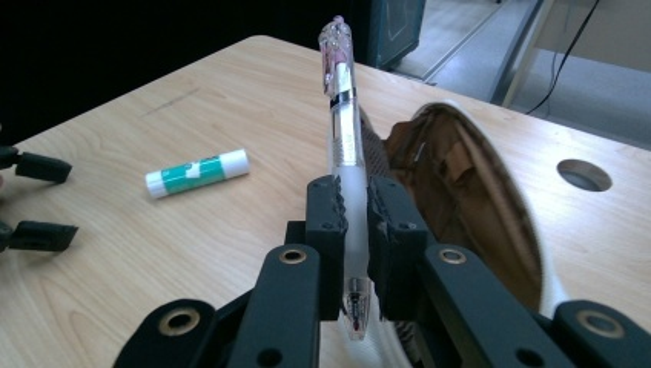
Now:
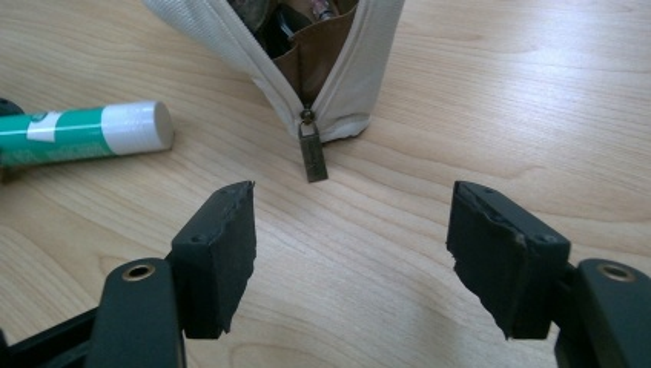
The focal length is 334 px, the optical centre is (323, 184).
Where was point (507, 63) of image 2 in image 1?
hidden
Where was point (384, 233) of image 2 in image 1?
out of view
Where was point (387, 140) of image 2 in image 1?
out of view
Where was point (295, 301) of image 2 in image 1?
out of view
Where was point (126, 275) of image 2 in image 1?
on the gripper
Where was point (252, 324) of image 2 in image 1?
out of view
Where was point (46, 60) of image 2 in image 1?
[176, 237]
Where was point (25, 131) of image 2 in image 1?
moved
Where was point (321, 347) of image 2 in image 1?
out of view
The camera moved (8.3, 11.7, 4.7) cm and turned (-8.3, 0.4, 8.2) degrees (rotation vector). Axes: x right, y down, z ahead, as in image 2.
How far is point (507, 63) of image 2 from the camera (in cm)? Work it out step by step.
In image 1: hidden, so can't triangulate
Depth by eye: about 19.5 cm
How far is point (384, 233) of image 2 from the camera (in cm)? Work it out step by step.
In image 1: out of view, so can't triangulate
Depth by eye: about 13.9 cm
